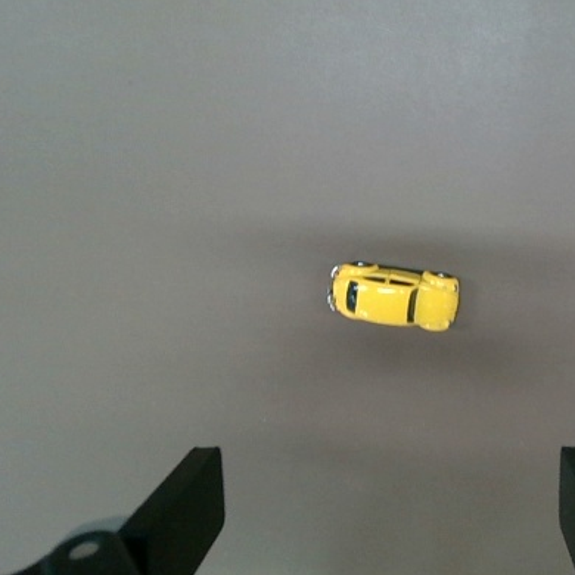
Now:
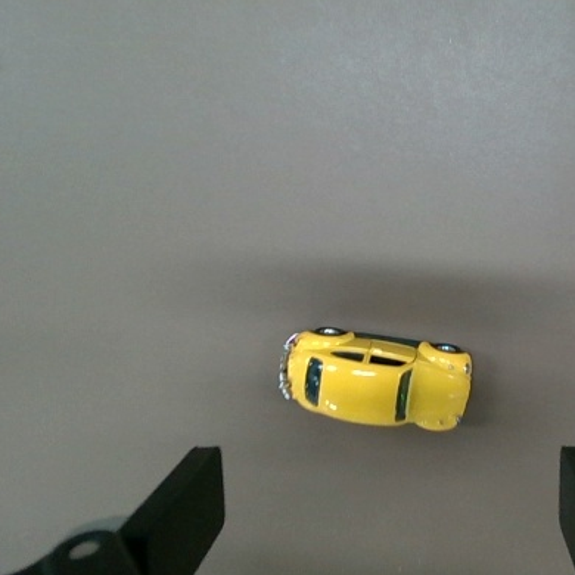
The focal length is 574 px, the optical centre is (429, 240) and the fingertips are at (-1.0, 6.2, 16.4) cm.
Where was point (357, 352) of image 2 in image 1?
[380, 277]
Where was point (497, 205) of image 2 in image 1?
[477, 176]
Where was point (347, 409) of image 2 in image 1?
[374, 314]
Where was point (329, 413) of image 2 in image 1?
[363, 318]
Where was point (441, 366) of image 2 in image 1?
[438, 287]
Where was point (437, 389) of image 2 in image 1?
[435, 303]
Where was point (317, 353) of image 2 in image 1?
[354, 277]
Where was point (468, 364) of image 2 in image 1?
[456, 285]
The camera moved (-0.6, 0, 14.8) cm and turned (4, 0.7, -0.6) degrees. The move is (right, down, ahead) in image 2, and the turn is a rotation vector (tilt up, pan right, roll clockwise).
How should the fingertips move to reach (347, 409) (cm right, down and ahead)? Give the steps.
In image 1: (374, 314)
Lens distortion: small
Without the rotation = (374, 314) rotated by (-4, -0.7, 0.6) degrees = (365, 355)
Parallax in y = 355 - 409 = -54 px
Pixels from centre = 355 - 240 = 115 px
Depth = (focal length * move down - pixels from centre * move ahead) / parallax = (574 * 0 - 115 * 14.8) / (-54) = (0 - 1702) / (-54) = -1702 / (-54) = 31.5 cm
Right of the camera = (x - centre x) * depth / focal length = (347 - 429) * 31.5 / 574 = -4.5 cm
Down from the camera = (y - centre y) * depth / focal length = (409 - 240) * 31.5 / 574 = 9.3 cm
Offset = (right, down, depth) - fingertips = (-4.5, 9.3, 31.5) - (-1.0, 6.2, 16.4) = (-3.5, 3.1, 15.1) cm
Between the fingers? no
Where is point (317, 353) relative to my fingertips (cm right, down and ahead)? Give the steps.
In image 1: (354, 277)
Lens distortion: small
Without the rotation = (354, 277) rotated by (-4, -0.7, 0.6) degrees = (346, 317)
Parallax in y = 317 - 353 = -36 px
Pixels from centre = 317 - 240 = 77 px
Depth = (focal length * move down - pixels from centre * move ahead) / parallax = (574 * 0 - 77 * 14.8) / (-36) = (0 - 1139.6) / (-36) = -1139.6 / (-36) = 31.7 cm
Right of the camera = (x - centre x) * depth / focal length = (317 - 429) * 31.7 / 574 = -6.2 cm
Down from the camera = (y - centre y) * depth / focal length = (353 - 240) * 31.7 / 574 = 6.2 cm
Offset = (right, down, depth) - fingertips = (-6.2, 6.2, 31.7) - (-1.0, 6.2, 16.4) = (-5.2, 0.0, 15.3) cm
Between the fingers? no
